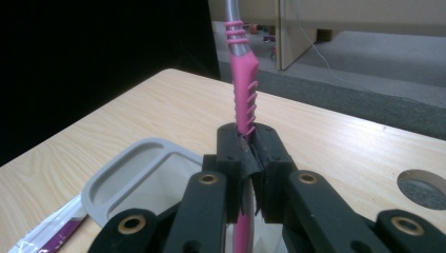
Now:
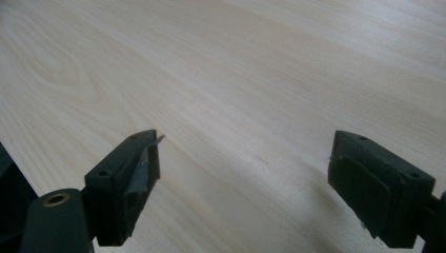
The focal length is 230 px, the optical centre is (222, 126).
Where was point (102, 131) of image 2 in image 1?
out of view
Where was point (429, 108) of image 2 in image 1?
out of view
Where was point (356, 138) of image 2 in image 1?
on the gripper
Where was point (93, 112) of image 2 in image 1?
out of view
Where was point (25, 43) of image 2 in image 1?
out of view
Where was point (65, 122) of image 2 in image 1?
out of view
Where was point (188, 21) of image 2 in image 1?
out of view
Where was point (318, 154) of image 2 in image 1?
out of view
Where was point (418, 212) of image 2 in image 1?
on the gripper
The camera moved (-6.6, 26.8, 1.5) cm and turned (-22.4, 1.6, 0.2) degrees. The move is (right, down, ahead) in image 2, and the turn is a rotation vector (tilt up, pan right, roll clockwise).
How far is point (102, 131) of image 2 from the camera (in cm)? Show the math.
Same point in image 1: out of view, so can't triangulate
Depth ≈ 15.3 cm
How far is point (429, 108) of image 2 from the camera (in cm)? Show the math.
Same point in image 1: out of view, so can't triangulate
Depth ≈ 12.6 cm
